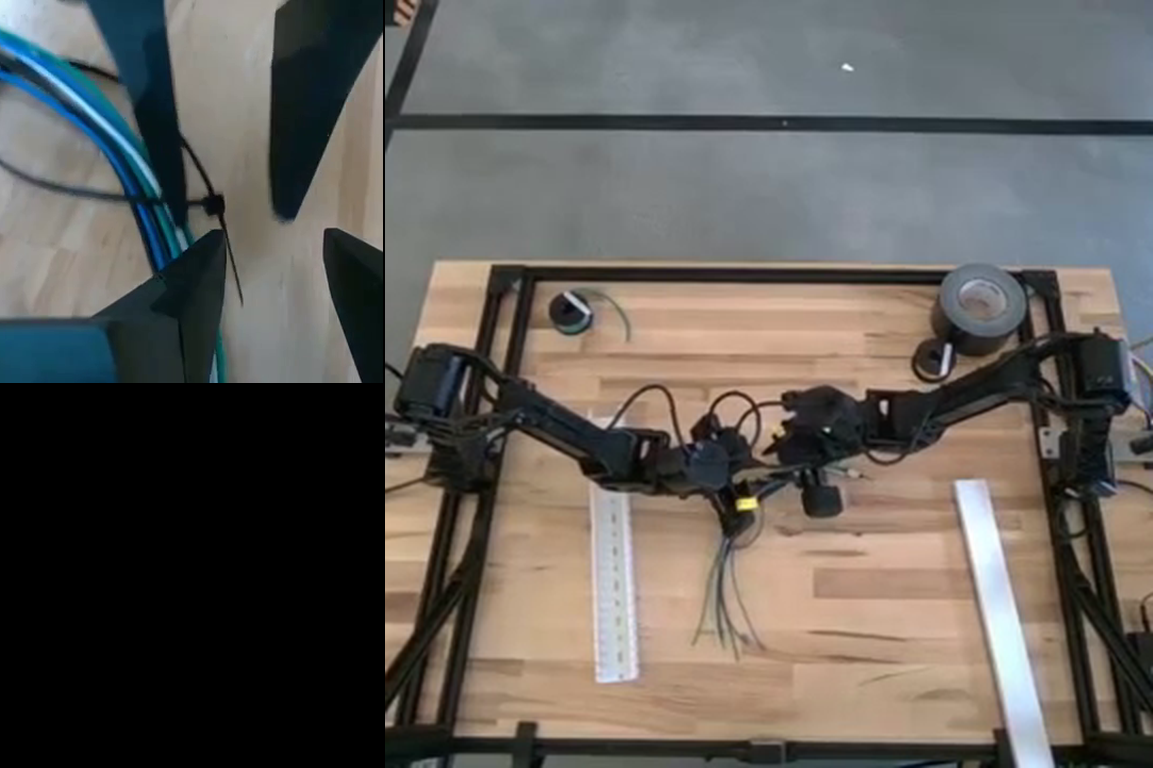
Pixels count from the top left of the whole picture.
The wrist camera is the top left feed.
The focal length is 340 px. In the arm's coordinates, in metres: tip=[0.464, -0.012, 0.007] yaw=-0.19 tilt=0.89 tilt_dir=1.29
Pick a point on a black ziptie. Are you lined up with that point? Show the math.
Black ziptie: pixel (214, 204)
Going straight down, the gripper lands at: (266, 264)
Error right in the picture ≈ -0.019 m
Error up in the picture ≈ 0.022 m
Picture right, in the arm's axes = (cos(yaw), sin(yaw)) = (cos(-0.19), sin(-0.19)) = (0.982, -0.189)
Picture up, in the arm's axes = (-sin(yaw), cos(yaw)) = (0.189, 0.982)
Move = error right × picture right + error up × picture up = -0.019 × (0.982, -0.189) + 0.022 × (0.189, 0.982) = (-0.014, 0.025) m
Target = tip + move = (0.464, -0.012) + (-0.014, 0.025) = (0.450, 0.013) m
Distance to move = √((-0.014)² + 0.025²) = 0.029 m
Lined up (within 0.02 m)? 0.029 ≥ 0.02, so no
